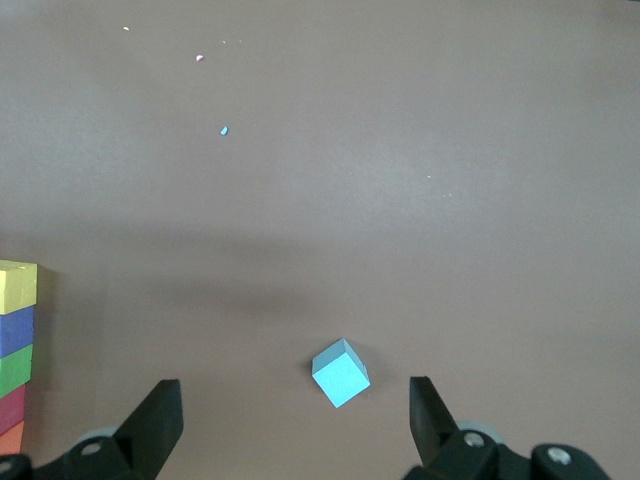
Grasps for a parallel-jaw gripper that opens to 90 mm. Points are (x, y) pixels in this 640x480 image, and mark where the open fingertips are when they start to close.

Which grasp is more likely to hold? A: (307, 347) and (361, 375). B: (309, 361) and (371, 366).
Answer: B

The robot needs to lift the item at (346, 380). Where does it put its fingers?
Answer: [[316, 385], [360, 347]]

